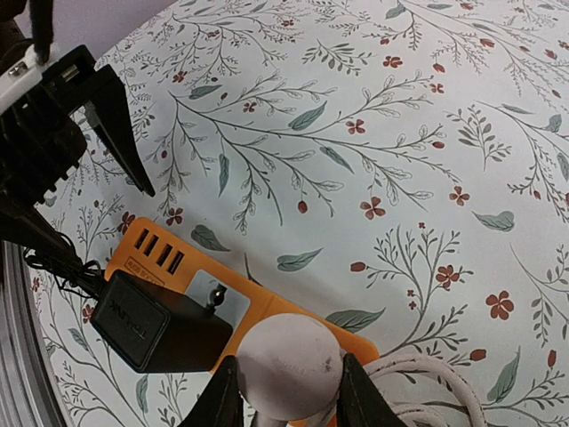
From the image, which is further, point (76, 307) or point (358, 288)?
point (76, 307)

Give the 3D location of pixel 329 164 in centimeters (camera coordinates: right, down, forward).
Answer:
(2.8, -3.1, 19.2)

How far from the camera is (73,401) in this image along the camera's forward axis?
15.9 cm

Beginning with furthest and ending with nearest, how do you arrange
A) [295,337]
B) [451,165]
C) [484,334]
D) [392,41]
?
[392,41], [451,165], [484,334], [295,337]

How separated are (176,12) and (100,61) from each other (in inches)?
5.61

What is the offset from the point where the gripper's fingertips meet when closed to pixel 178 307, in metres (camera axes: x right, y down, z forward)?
(-0.042, -0.017, 0.012)

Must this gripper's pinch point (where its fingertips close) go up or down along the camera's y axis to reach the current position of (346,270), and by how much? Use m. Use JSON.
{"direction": "up", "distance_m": 0.021}

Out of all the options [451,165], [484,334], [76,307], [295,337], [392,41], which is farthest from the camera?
[392,41]

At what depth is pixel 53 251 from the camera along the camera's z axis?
0.457ft

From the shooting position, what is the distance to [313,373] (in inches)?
3.25

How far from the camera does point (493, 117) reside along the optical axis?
0.18 metres

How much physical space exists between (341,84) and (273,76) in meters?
0.06

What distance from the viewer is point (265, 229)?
0.600ft

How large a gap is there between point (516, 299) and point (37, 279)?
373mm

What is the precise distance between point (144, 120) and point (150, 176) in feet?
0.24

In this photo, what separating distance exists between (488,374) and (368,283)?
8.5cm

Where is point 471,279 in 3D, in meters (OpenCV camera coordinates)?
(0.100, 0.037, 0.140)

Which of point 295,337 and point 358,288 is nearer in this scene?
point 295,337

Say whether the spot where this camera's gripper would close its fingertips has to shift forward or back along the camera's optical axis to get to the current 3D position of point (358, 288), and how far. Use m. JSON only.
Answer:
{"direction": "forward", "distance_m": 0.062}

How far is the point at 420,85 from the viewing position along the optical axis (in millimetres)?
203

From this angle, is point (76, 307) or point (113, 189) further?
point (113, 189)

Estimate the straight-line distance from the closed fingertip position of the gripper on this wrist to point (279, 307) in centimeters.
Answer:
4.0

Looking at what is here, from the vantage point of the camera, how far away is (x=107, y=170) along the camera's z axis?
0.25 m

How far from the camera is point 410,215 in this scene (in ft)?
0.54

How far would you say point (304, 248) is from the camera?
0.17 m

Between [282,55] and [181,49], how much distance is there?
140 mm

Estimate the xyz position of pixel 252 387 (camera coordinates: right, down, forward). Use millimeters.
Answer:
(-10, 54, 82)
